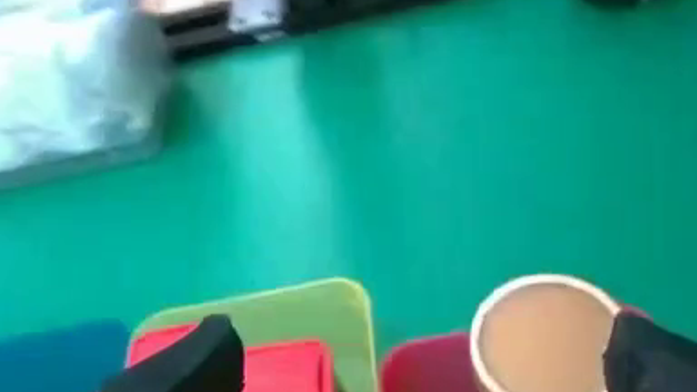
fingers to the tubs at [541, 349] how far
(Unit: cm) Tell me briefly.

Approximately 13.7 centimetres.

